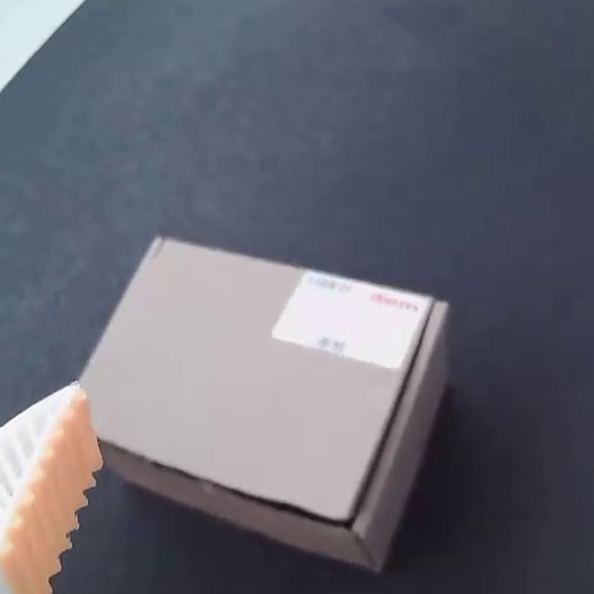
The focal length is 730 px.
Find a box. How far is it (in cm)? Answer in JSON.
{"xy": [264, 393], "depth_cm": 34.4}
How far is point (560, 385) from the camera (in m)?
0.430
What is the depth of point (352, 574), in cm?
38.2
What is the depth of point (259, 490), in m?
0.314
